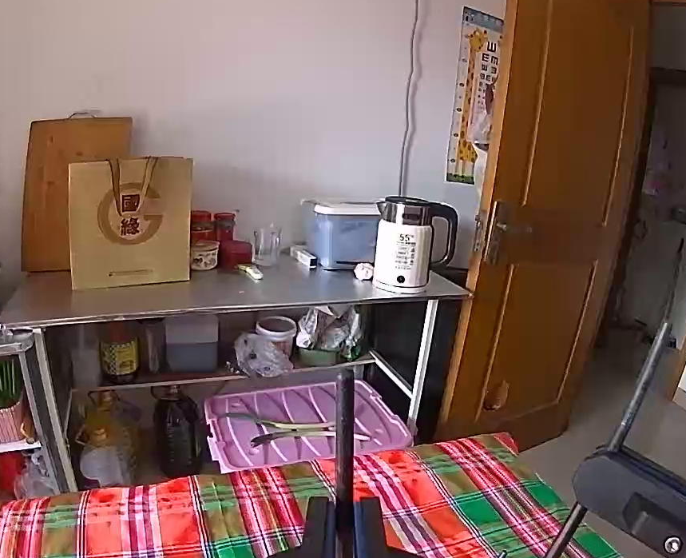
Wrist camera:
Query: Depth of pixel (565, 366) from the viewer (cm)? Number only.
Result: 178.7
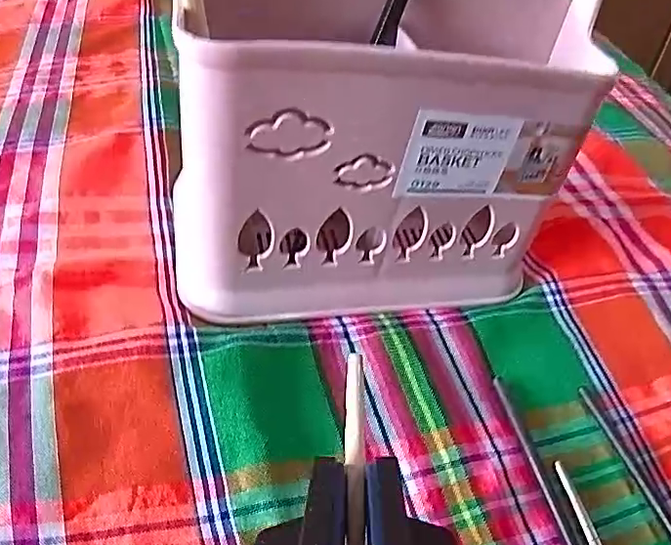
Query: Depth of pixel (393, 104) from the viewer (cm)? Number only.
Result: 17.3
